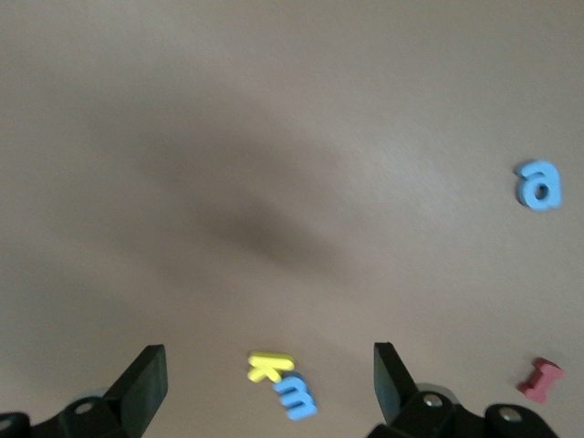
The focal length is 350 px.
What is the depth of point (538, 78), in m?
0.231
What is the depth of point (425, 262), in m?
0.259
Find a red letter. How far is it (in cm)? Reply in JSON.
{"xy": [540, 379], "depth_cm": 26.7}
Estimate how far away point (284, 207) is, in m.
0.258
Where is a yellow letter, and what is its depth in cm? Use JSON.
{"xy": [269, 366], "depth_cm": 27.6}
